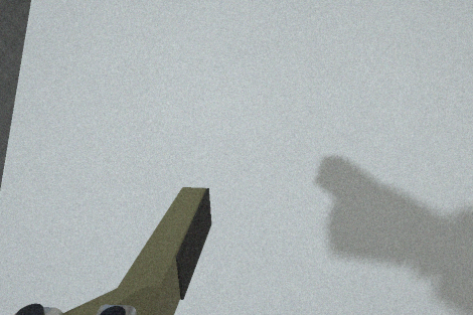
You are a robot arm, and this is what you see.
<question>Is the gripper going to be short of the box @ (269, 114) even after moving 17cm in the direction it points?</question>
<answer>No.</answer>
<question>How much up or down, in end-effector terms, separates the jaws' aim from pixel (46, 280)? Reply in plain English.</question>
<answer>Roughly 6cm down.</answer>
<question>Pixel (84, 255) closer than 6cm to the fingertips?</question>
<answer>No.</answer>
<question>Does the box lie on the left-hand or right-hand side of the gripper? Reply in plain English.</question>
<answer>Left!</answer>
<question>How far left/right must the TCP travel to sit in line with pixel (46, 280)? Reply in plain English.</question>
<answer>Maybe 12cm to the left.</answer>
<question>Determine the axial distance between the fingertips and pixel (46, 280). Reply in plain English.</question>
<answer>3cm along the approach axis.</answer>
